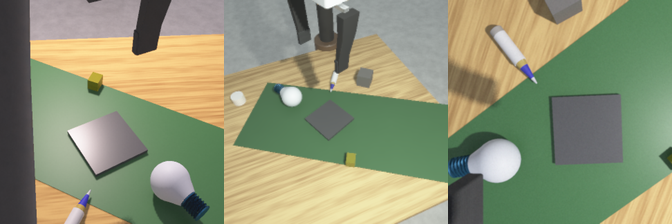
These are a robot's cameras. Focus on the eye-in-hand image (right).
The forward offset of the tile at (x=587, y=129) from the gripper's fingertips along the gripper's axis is 20.2 cm.
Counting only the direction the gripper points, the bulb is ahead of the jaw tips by 15.9 cm.
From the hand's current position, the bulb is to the left.
